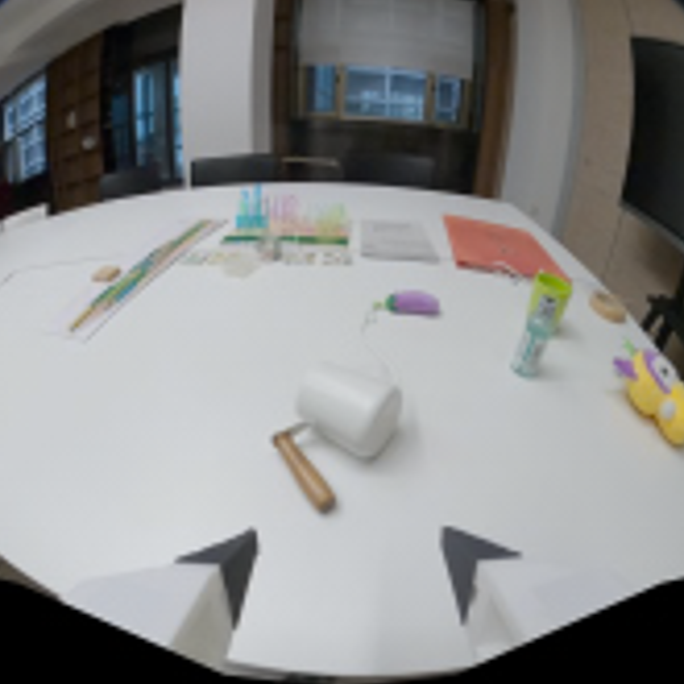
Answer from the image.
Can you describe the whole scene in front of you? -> A white table in a room with windows holds a scattering of objects, including a white cylinder with a wooden handle, a purple eggplant-shaped item and a yellow and purple toy. Further back there are colourful pieces, a grey sheet and a reddish-orange folder or mat. Dark chairs stand behind the table and a dark screen is on the right.
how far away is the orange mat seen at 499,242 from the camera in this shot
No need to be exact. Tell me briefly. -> I'd estimate 89 cm.
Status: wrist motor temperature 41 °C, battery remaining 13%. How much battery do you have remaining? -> I have 13% battery remaining.
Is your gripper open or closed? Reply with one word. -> Open
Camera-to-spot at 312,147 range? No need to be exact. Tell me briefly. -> It's 443 cm away.
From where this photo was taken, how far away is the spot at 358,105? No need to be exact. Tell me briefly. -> Its depth is about 401 cm.
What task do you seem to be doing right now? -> I seem to be approaching the white cylinder with the wooden handle, perhaps to pick it up, though the exact task isn't clear.
